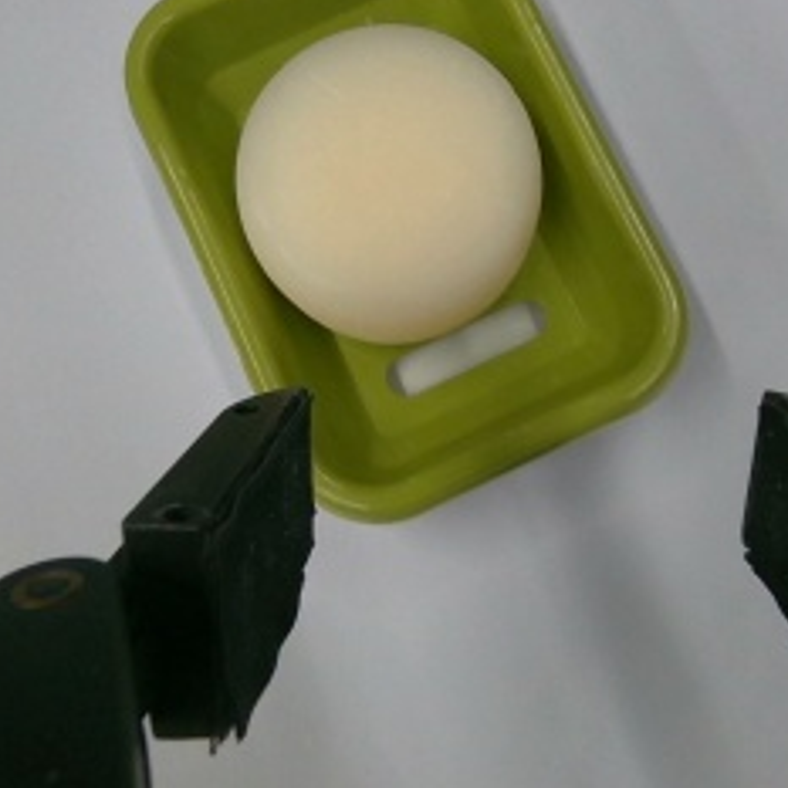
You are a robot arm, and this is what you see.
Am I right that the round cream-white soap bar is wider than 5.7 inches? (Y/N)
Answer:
N
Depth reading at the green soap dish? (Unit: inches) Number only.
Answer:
6.9
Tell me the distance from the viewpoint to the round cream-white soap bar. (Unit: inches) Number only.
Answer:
5.9
